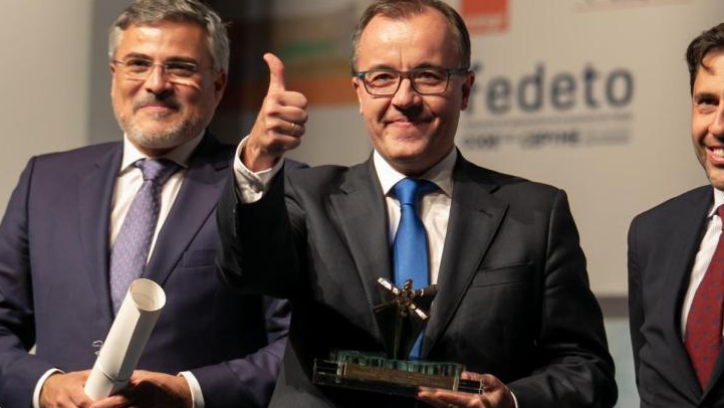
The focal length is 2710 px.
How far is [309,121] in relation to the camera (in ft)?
45.0

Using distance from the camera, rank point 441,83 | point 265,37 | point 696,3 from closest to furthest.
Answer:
point 441,83 → point 696,3 → point 265,37

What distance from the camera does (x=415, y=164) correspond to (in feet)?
20.3

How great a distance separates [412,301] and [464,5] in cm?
757

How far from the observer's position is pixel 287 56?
14.2m

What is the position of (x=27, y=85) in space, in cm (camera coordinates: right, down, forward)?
(-153, -54, 1246)

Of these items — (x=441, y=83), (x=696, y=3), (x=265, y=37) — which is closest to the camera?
(x=441, y=83)

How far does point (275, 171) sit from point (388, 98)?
0.59 metres

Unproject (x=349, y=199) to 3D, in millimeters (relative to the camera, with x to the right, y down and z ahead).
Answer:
(-27, -10, 6139)

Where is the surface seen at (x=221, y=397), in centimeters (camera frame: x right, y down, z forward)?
(-35, 48, 671)

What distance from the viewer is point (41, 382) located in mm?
6800

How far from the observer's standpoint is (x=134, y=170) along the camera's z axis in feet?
24.5

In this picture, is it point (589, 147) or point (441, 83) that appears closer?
point (441, 83)

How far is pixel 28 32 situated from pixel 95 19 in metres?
0.39

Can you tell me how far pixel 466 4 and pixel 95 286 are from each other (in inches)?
249

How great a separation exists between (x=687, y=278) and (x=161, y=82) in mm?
1827

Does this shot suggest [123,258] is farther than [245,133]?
No

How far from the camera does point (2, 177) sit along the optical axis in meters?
12.4

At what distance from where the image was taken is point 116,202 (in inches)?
290

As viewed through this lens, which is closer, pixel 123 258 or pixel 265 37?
pixel 123 258

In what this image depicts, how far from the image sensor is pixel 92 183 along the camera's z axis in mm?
7374

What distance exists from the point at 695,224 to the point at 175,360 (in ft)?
4.74

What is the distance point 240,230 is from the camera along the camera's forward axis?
5.59m
